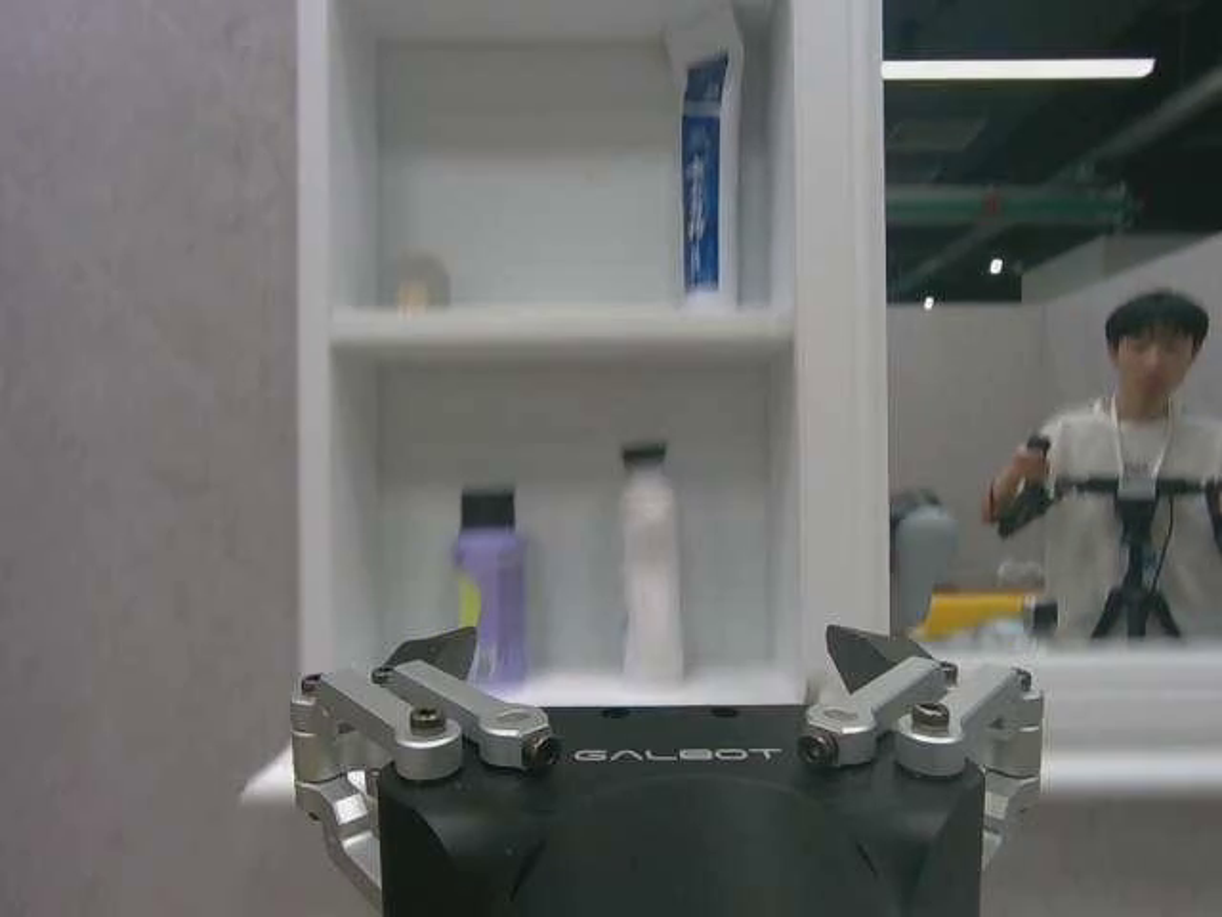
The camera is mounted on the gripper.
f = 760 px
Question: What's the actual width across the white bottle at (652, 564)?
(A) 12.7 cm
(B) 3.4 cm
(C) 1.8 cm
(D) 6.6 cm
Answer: (B)

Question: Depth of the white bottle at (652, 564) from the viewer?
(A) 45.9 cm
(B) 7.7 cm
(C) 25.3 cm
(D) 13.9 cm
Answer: (A)

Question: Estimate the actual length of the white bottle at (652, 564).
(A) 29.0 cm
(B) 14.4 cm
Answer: (B)

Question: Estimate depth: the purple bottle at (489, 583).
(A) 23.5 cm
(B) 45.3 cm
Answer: (B)

